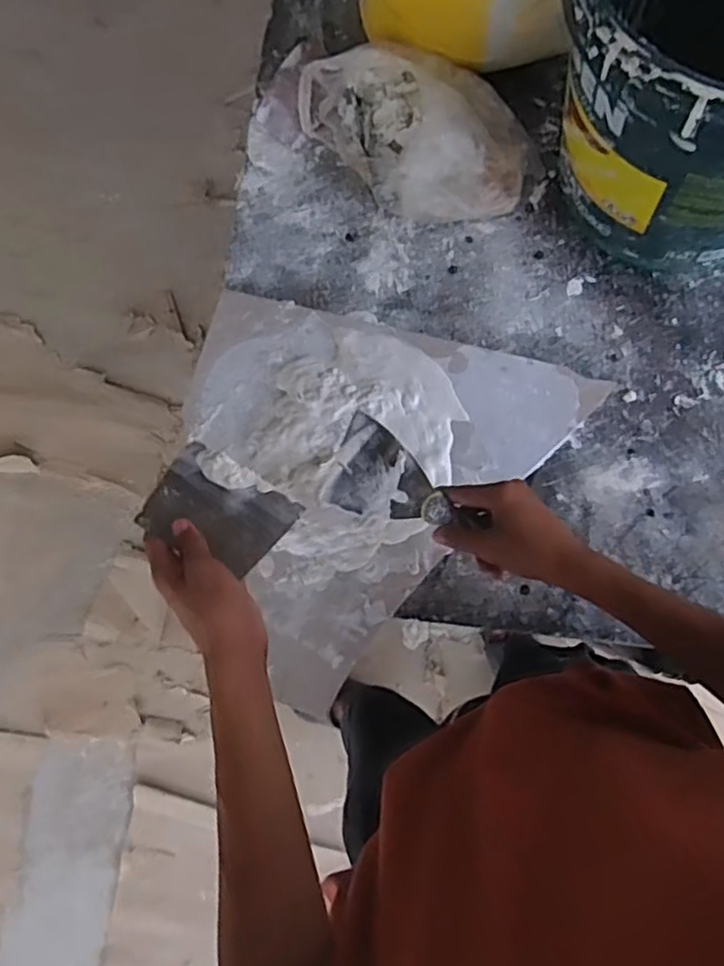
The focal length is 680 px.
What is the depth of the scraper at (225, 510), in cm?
56.8
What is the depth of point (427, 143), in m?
0.73
